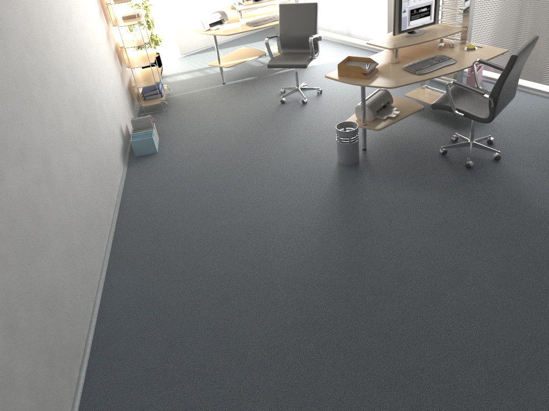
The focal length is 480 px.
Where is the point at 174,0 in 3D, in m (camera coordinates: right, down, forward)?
(-1.58, -3.25, 7.54)

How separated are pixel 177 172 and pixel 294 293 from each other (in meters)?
2.15

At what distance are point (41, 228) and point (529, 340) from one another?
2946mm

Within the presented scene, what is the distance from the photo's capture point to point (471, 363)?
8.86 ft

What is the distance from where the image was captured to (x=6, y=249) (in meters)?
2.39

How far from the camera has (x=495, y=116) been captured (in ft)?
12.8

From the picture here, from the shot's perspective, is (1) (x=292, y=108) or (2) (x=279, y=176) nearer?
(2) (x=279, y=176)

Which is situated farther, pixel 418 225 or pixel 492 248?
pixel 418 225

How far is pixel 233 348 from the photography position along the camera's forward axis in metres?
3.00

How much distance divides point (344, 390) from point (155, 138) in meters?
3.67

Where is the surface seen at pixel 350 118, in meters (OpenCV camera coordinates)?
(0.76, -0.87, 4.74)

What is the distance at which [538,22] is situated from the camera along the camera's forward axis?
499 cm

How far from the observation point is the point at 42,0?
3601mm

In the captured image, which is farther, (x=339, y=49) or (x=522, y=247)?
(x=339, y=49)

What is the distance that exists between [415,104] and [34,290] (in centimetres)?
381

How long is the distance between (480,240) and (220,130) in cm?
317

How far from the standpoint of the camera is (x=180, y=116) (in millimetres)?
6004

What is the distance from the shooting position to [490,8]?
5.34 metres

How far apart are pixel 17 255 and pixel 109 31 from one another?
3937mm

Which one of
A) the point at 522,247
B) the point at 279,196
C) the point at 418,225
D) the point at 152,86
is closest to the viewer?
the point at 522,247

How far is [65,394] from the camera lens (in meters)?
2.73

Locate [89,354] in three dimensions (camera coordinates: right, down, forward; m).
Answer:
(-1.21, 0.97, 3.11)

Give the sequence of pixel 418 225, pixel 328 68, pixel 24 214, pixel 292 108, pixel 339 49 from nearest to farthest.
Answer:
pixel 24 214
pixel 418 225
pixel 292 108
pixel 328 68
pixel 339 49
